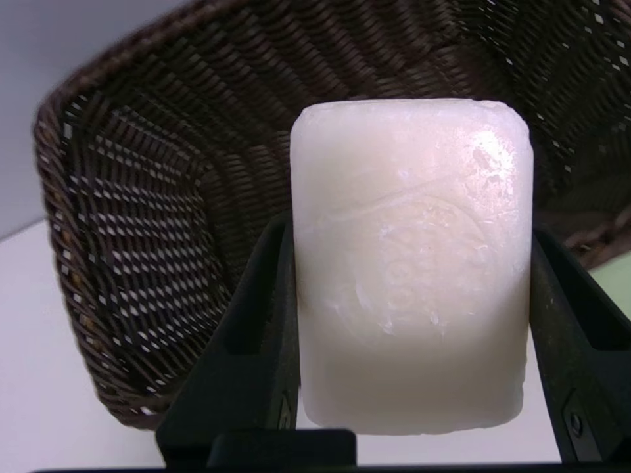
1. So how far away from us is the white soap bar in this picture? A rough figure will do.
4 in or so.
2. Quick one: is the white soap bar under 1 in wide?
No
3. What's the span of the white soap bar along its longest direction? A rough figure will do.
I'd put the white soap bar at 3 in.
